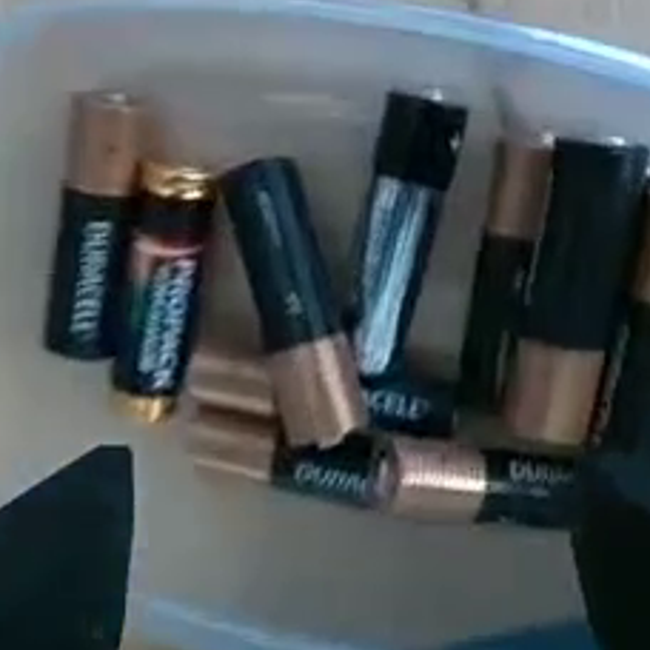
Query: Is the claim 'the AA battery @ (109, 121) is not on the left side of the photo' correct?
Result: No
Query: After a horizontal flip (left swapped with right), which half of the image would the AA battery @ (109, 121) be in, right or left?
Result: Right
